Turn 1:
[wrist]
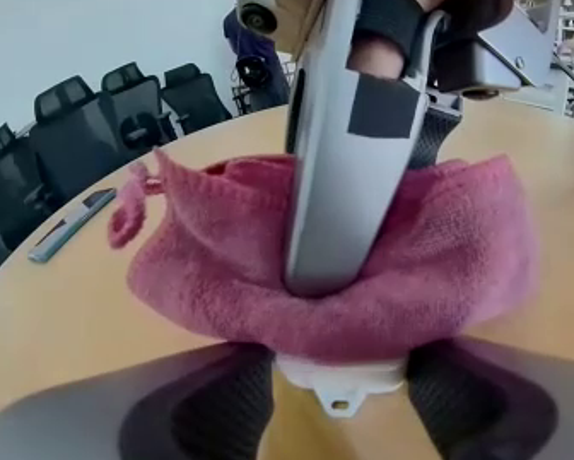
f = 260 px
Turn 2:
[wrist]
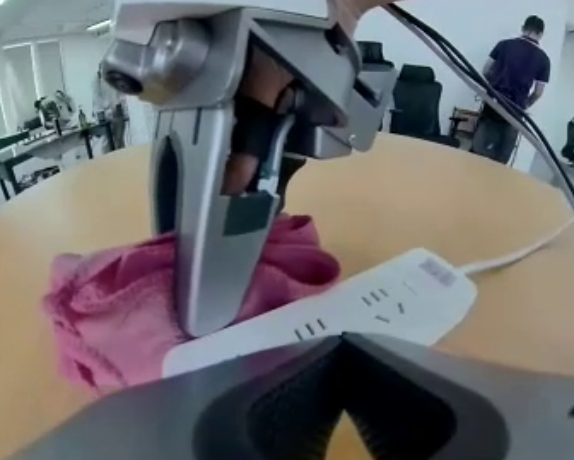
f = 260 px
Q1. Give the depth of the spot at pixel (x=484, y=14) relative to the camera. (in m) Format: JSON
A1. {"answer_m": 1.55}

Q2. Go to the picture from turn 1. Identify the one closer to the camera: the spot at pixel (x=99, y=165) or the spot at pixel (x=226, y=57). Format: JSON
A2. {"answer": "spot at pixel (x=99, y=165)"}

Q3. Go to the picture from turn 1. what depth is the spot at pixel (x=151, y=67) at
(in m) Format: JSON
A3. {"answer_m": 2.14}

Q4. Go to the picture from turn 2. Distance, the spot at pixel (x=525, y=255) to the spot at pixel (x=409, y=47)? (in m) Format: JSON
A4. {"answer_m": 2.74}

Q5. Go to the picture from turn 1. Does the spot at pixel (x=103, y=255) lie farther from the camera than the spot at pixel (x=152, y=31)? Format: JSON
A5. {"answer": false}

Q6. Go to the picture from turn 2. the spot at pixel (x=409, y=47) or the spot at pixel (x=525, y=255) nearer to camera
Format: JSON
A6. {"answer": "spot at pixel (x=525, y=255)"}

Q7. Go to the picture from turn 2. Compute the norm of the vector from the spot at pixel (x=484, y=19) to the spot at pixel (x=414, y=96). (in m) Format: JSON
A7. {"answer_m": 1.14}

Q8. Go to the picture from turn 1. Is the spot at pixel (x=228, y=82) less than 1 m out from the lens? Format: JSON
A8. {"answer": false}

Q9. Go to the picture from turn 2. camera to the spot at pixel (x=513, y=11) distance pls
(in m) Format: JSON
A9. {"answer_m": 1.40}

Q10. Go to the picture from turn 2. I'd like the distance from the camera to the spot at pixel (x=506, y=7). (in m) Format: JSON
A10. {"answer_m": 1.41}

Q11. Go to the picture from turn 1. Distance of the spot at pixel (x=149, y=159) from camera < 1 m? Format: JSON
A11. {"answer": true}

